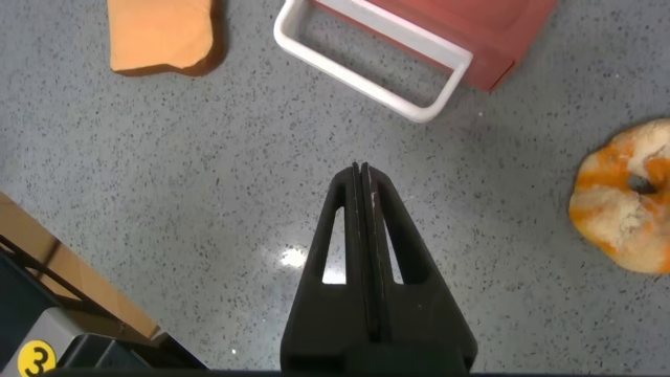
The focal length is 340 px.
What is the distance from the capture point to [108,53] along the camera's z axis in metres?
0.35

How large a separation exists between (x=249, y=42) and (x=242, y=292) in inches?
9.34

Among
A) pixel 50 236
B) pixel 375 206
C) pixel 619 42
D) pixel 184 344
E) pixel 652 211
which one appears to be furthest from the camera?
pixel 50 236

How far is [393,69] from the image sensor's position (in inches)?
11.58

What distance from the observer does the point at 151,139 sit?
342 mm

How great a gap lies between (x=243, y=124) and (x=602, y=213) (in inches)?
11.77

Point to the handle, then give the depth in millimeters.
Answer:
[373, 64], 298 millimeters

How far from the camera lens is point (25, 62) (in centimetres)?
37.3

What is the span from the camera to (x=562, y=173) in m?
0.27

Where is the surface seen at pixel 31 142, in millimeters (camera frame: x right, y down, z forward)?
(-332, -54, 371)

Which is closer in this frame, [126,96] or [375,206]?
[375,206]

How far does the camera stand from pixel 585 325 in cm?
26.3

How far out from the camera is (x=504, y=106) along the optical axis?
0.28 metres

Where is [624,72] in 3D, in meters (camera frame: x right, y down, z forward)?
(0.226, -0.092, 0.260)

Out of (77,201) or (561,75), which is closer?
(561,75)

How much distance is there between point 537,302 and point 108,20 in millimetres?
488

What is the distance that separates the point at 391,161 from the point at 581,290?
18.1cm

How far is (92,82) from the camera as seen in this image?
0.36m
